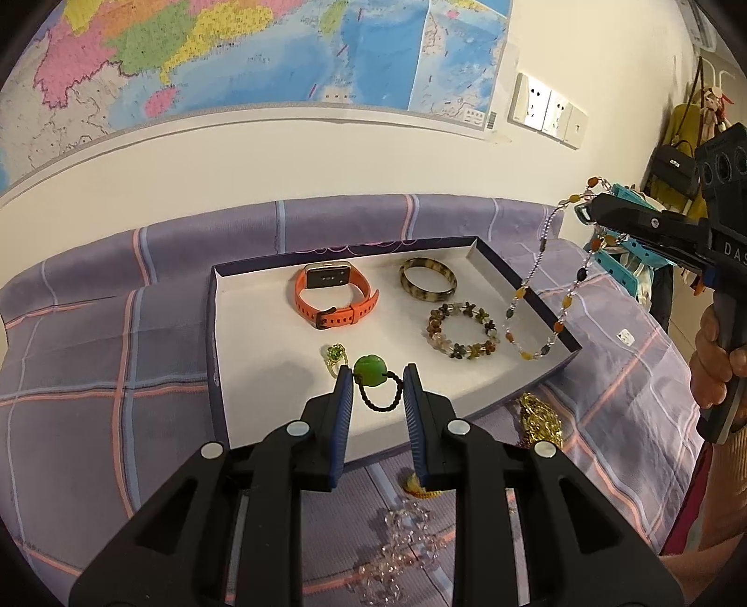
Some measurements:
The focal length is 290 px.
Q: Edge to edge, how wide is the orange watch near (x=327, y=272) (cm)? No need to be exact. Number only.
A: 7
